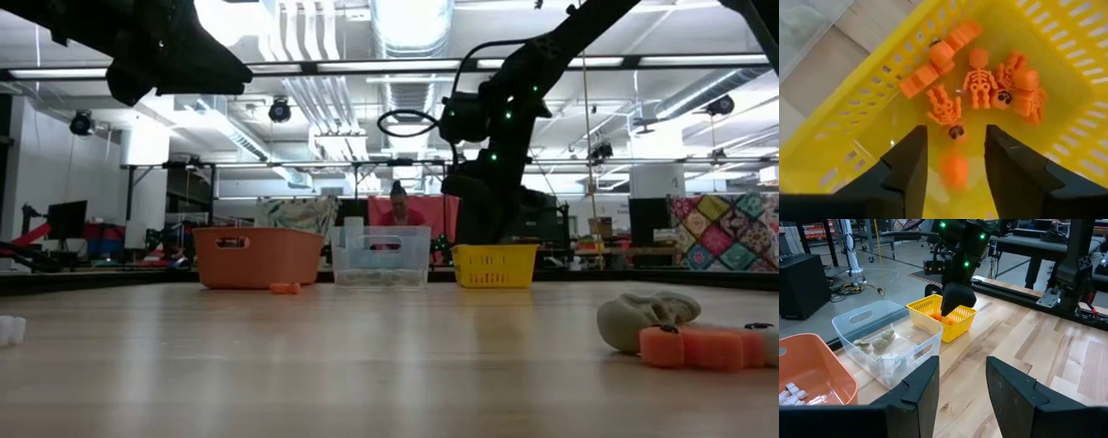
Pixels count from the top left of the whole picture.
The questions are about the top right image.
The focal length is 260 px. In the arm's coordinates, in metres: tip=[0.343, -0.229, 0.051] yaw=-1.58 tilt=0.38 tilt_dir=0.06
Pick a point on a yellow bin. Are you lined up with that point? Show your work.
Yellow bin: at (1100, 73)
Where the gripper would land: (957, 131)
Offset right in the picture ≈ 0.081 m
Offset up in the picture ≈ 0.032 m
Picture right, in the arm's axes = (cos(yaw), sin(yaw)) = (cos(-1.58), sin(-1.58)) = (-0.009, -1.000)
Picture up, in the arm's axes = (-sin(yaw), cos(yaw)) = (1.000, -0.009)
Move = offset right × picture right + offset up × picture up = 0.081 × (-0.009, -1.000) + 0.032 × (1.000, -0.009) = (0.031, -0.081) m
New position = tip + move = (0.343, -0.229) + (0.031, -0.081) = (0.374, -0.310) m
Distance to move = √(0.031² + (-0.081)²) = 0.087 m
Lined up (within 0.02 m)? 0.087 ≥ 0.02, so no
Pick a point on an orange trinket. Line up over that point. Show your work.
Orange trinket: at (954, 170)
Where the gripper would land: (957, 131)
Offset right in the picture ≈ -0.001 m
Offset up in the picture ≈ -0.024 m
Picture right, in the arm's axes = (cos(yaw), sin(yaw)) = (cos(-1.58), sin(-1.58)) = (-0.009, -1.000)
Picture up, in the arm's axes = (-sin(yaw), cos(yaw)) = (1.000, -0.009)
Move = offset right × picture right + offset up × picture up = -0.001 × (-0.009, -1.000) + (-0.024) × (1.000, -0.009) = (-0.024, 0.001) m
New position = tip + move = (0.343, -0.229) + (-0.024, 0.001) = (0.319, -0.228) m
Distance to move = √((-0.024)² + 0.001²) = 0.024 m
Lined up before the move (within 0.02 m)? 0.024 ≥ 0.02, so no
